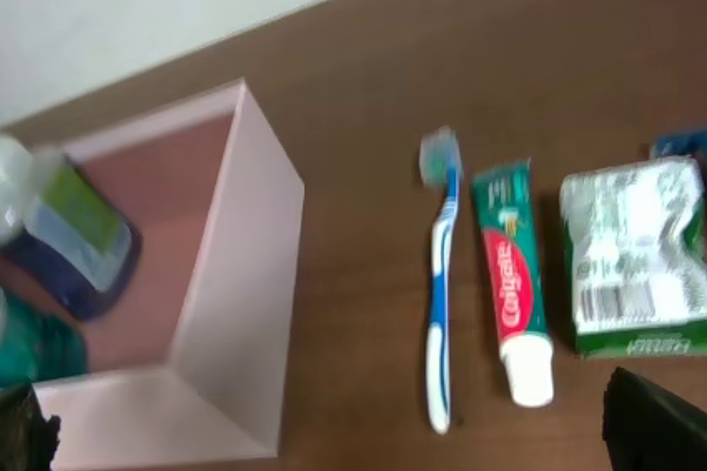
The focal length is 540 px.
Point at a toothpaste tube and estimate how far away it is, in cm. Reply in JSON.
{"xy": [501, 183], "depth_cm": 30.1}
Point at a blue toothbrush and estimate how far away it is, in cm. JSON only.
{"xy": [440, 150], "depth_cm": 33.7}
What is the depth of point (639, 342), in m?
0.21
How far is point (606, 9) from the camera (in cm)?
38.8
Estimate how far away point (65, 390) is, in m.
0.21
